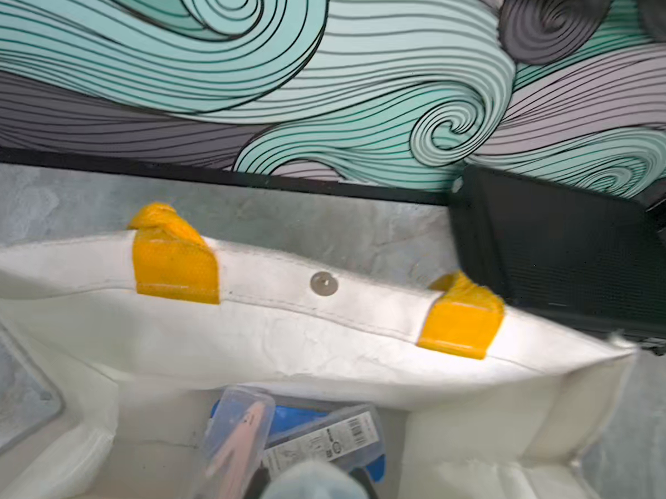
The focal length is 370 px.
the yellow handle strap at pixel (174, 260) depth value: 17.2 centimeters.
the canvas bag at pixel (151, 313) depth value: 18.7 centimeters.
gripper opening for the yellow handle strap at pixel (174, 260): 3.4 centimeters.
